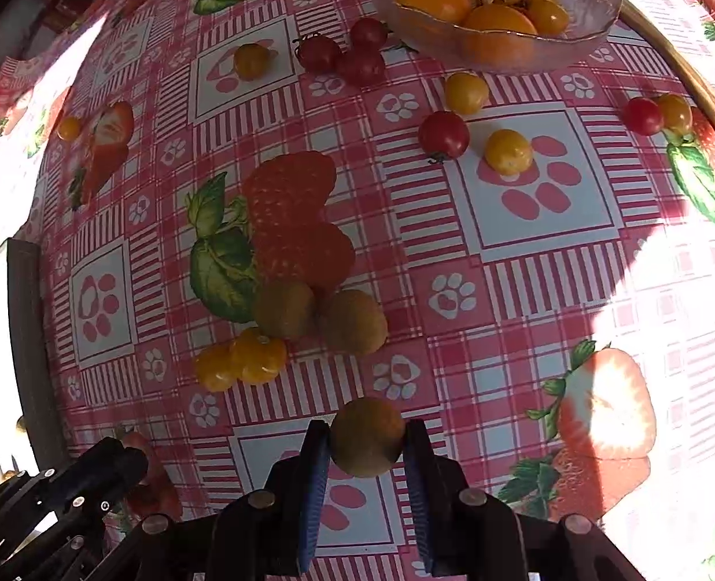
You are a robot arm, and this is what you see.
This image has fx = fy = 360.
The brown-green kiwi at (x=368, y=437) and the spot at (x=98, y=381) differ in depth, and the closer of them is the brown-green kiwi at (x=368, y=437).
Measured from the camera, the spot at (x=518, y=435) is 13 centimetres away.
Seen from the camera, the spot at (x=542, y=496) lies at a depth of 12 centimetres.
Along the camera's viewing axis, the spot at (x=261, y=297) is 14 centimetres out.
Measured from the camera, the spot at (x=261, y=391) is 15 centimetres away.
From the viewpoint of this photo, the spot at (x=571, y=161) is 13 centimetres away.
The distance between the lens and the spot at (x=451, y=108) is 14 centimetres.
